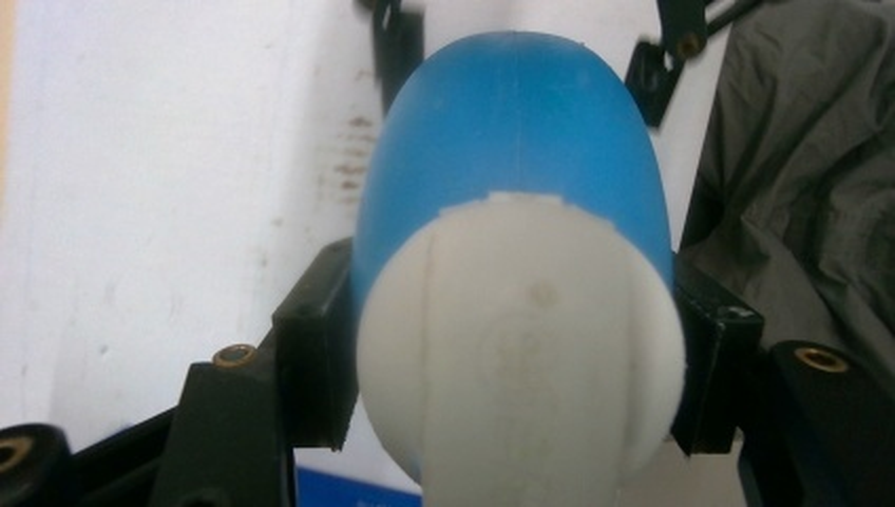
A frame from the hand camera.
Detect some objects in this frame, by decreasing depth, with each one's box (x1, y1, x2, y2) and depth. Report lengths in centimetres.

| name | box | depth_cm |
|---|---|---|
| dark gray cloth | [680, 0, 895, 372] | 42.5 |
| blue object | [353, 32, 671, 308] | 9.3 |

